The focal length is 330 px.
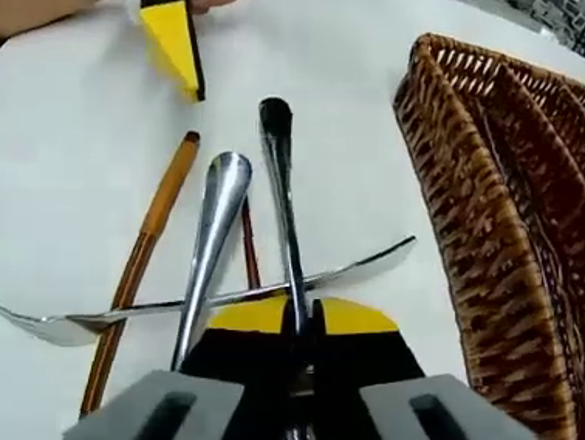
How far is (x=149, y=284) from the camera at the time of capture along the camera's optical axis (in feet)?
0.412

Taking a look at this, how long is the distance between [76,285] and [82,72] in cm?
15.8

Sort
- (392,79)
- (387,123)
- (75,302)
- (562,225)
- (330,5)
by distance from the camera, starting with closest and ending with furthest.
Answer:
1. (75,302)
2. (562,225)
3. (387,123)
4. (392,79)
5. (330,5)

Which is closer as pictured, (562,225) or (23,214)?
(23,214)

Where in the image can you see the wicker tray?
(530,211)

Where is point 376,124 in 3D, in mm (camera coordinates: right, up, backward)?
(54, 60, -198)

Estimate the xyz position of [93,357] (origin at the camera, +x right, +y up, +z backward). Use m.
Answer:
(-0.077, -0.059, -0.104)

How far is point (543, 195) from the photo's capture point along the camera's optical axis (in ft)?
0.533

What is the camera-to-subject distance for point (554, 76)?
19.6cm

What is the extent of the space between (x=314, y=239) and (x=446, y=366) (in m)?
0.086

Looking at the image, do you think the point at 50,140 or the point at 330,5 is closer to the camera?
the point at 50,140

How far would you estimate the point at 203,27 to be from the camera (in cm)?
23.0

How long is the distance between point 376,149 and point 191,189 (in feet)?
0.356

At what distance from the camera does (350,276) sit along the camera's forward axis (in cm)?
14.3

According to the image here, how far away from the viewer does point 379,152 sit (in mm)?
186

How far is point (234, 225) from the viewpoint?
0.146 meters

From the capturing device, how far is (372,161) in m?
0.181

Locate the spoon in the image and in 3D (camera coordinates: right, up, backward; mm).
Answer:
(279, 197), at (-6, 10, -149)

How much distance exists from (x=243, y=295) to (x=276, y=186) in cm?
5.3
